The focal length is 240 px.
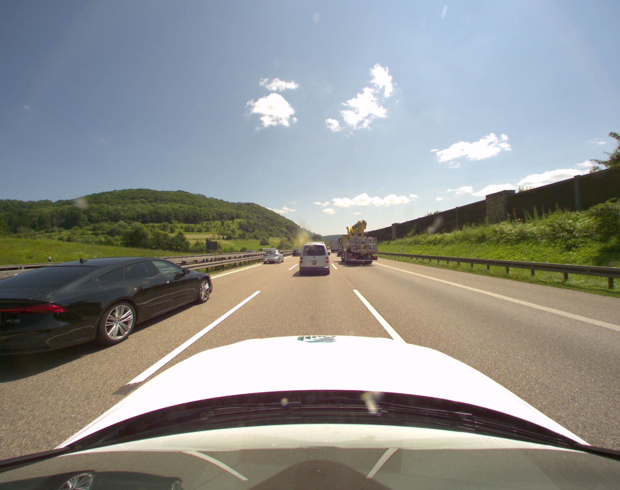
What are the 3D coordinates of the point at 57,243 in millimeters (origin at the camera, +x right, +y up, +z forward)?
(-32456, 251, 30949)

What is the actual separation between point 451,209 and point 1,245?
49004 millimetres

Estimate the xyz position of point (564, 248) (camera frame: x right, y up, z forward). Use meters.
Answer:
(12.98, -0.19, 11.94)

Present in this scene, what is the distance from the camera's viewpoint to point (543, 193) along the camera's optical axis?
16.9 meters

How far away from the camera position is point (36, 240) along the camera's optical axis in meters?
29.0

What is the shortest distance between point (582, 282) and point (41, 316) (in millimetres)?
13522

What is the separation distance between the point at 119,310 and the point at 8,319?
1195 mm

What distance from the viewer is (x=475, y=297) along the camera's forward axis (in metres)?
6.78

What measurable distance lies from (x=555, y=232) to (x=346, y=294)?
1404cm

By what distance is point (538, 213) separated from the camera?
1741 cm

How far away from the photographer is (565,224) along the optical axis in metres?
12.9

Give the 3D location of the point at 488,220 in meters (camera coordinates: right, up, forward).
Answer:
(15.53, 2.12, 20.44)

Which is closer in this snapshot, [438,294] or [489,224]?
[438,294]

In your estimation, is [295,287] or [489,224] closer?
[295,287]

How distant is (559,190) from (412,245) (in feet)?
59.1

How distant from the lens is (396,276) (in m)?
12.0

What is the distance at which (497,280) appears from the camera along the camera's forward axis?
32.4 ft

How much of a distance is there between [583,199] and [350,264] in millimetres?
15182

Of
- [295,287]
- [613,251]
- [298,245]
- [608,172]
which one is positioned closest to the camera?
[295,287]

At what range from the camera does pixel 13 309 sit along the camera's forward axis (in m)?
2.87

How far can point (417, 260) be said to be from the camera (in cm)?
2117

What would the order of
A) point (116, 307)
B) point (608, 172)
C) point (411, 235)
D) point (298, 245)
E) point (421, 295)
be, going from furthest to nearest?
point (298, 245), point (411, 235), point (608, 172), point (421, 295), point (116, 307)

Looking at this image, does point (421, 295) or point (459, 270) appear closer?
point (421, 295)
